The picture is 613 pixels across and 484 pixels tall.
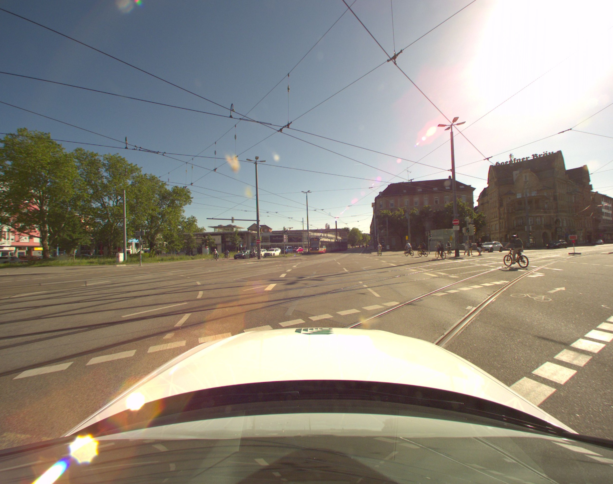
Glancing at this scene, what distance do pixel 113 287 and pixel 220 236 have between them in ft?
230

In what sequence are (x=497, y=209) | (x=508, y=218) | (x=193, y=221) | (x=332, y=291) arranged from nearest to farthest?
(x=332, y=291) → (x=193, y=221) → (x=508, y=218) → (x=497, y=209)

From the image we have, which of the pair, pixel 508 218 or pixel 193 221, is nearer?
pixel 193 221

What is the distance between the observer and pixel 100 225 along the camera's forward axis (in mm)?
43140

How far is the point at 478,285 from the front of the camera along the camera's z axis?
24.9ft

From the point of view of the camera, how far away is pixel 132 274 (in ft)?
52.4

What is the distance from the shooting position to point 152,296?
7351 mm

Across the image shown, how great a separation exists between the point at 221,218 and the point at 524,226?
69.9 m

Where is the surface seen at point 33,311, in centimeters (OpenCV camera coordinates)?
(-717, 182, 593)

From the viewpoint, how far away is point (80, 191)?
118ft

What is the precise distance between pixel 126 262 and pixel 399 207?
5529cm

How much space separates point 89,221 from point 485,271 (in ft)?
175

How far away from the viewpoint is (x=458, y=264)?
15029 mm

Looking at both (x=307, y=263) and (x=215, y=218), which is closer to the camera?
(x=307, y=263)

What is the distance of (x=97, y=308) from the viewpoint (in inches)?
243

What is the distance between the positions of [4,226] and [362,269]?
53994 mm

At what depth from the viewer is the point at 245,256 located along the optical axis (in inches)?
1434

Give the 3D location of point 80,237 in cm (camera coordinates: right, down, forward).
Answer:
(-3014, -39, 3006)

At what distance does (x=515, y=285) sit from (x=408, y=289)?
3.61m

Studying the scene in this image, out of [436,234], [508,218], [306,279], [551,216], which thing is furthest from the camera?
[508,218]

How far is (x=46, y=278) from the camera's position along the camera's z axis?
46.7 ft

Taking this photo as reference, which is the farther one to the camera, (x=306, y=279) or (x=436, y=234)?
(x=436, y=234)

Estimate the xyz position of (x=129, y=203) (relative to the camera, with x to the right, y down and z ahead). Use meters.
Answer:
(-34.14, -6.87, 43.27)
